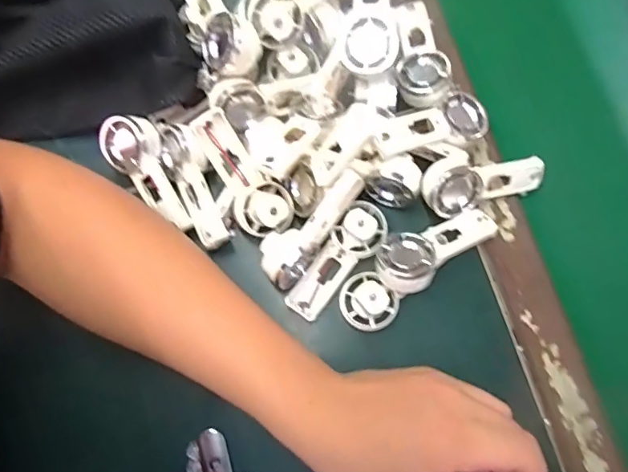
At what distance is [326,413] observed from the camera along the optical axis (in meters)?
0.280

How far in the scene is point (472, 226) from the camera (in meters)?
0.350

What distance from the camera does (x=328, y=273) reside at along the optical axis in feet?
1.180

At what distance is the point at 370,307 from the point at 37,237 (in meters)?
0.210

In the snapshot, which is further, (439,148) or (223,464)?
(439,148)

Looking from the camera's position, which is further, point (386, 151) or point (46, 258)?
point (386, 151)

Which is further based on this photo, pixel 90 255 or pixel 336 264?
pixel 336 264

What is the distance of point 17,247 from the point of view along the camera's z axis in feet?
0.960

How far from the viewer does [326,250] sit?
360 millimetres

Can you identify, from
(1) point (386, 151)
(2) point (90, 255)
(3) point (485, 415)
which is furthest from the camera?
(1) point (386, 151)

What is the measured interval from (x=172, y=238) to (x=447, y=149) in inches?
8.08

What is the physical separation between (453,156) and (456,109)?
0.121ft

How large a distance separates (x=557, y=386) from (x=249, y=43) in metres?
0.327

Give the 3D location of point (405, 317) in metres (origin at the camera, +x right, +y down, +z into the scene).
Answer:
(0.073, 0.065, 0.385)

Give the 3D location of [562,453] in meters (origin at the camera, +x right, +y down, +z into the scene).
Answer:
(0.173, 0.151, 0.328)

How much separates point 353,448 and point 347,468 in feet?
0.041

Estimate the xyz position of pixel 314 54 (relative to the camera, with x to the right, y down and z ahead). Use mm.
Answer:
(1, -140, 389)

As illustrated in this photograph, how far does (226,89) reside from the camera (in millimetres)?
351

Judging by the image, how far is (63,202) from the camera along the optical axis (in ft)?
0.996

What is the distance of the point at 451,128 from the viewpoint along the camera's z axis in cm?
35.8

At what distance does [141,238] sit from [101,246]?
24 millimetres

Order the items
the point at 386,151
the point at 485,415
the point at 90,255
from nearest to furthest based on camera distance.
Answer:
the point at 485,415 < the point at 90,255 < the point at 386,151

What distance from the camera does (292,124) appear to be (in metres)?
0.356
